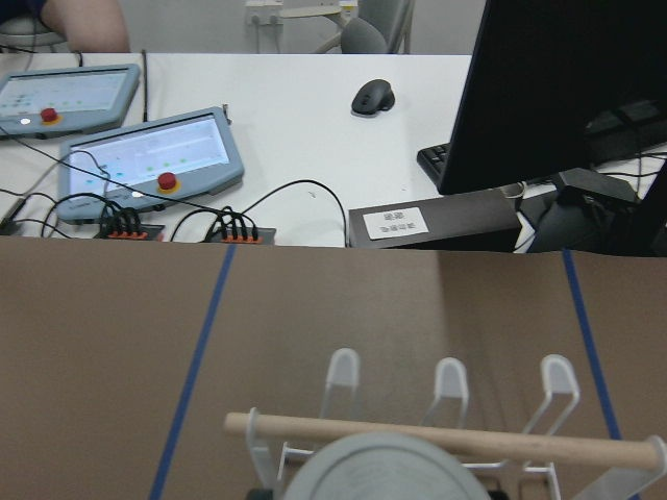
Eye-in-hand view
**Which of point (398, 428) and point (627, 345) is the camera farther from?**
point (627, 345)

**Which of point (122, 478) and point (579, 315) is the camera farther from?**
point (579, 315)

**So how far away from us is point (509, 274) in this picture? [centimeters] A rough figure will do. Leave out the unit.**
55

